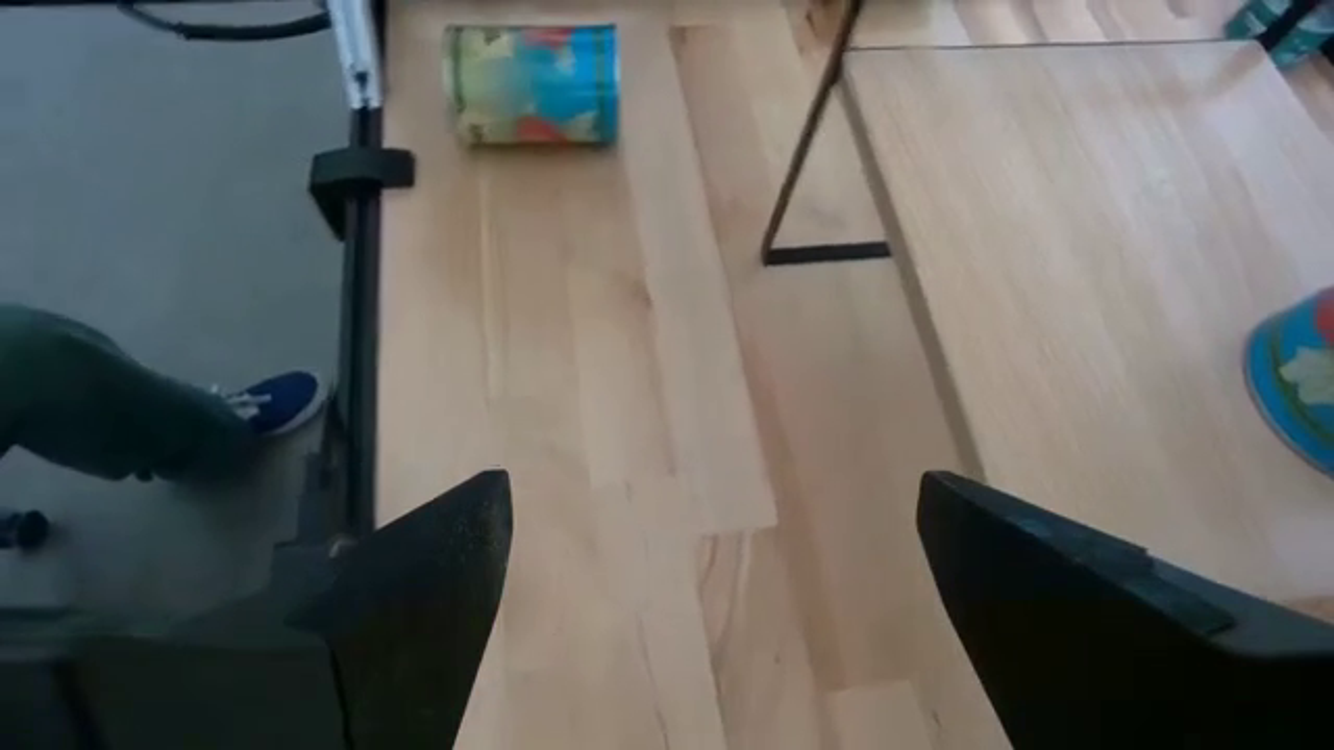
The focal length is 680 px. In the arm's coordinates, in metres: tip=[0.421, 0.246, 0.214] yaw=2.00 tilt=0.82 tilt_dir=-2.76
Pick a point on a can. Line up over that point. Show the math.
Can: pixel (530, 73)
Spot straight below the gripper: (661, 637)
Gap right in the picture ≈ -0.081 m
Gap up in the picture ≈ 0.303 m
Picture right, in the arm's axes = (cos(yaw), sin(yaw)) = (cos(2.00), sin(2.00)) = (-0.416, 0.909)
Picture up, in the arm's axes = (-sin(yaw), cos(yaw)) = (-0.909, -0.416)
Move = gap right × picture right + gap up × picture up = -0.081 × (-0.416, 0.909) + 0.303 × (-0.909, -0.416) = (-0.242, -0.200) m
Target = tip + move = (0.421, 0.246) + (-0.242, -0.200) = (0.179, 0.046) m
Distance to move = √((-0.242)² + (-0.200)²) = 0.314 m
Lined up before moving (within 0.02 m)? 0.314 ≥ 0.02, so no
